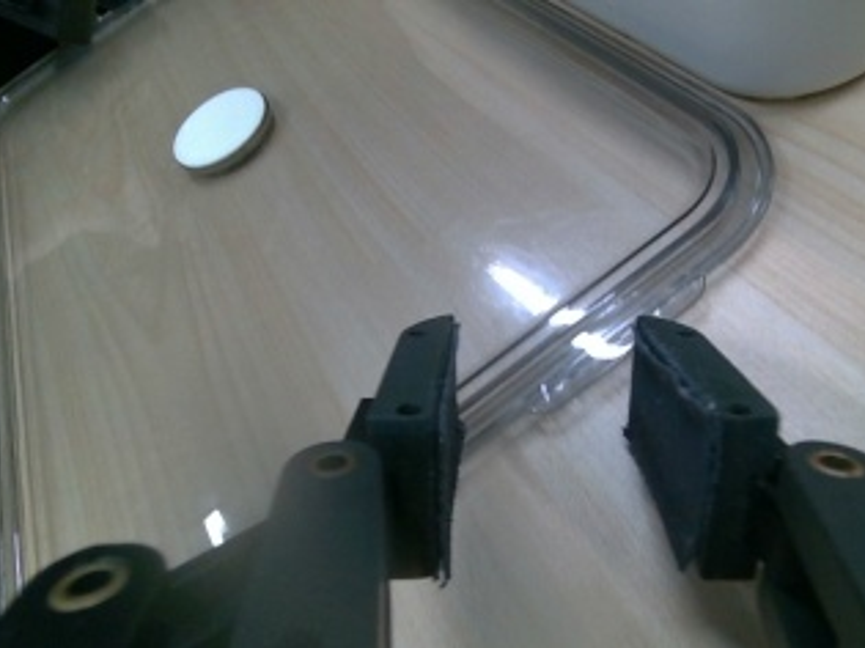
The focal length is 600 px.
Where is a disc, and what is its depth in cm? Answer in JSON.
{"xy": [223, 130], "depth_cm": 19.6}
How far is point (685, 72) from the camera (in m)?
0.146
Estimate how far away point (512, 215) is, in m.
0.144
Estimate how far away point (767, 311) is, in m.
0.113
